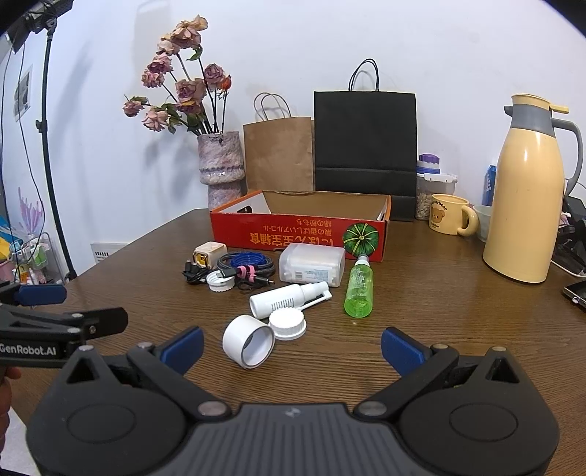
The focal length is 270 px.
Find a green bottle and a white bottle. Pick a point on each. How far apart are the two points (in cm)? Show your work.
Green bottle: at (359, 290), depth ≈ 30.4 cm
White bottle: at (286, 300), depth ≈ 31.0 cm
Gap across the image ≈ 8.4 cm
Depth gap = 31.0 - 30.4 = 0.6 cm
Total distance = √(gap across the image² + depth gap²) = √(8.4² + 0.6²) = 8.4 cm
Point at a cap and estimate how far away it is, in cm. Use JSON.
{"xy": [288, 324], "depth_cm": 27.7}
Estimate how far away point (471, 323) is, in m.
0.27
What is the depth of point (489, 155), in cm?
60.2
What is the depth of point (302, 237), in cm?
46.2
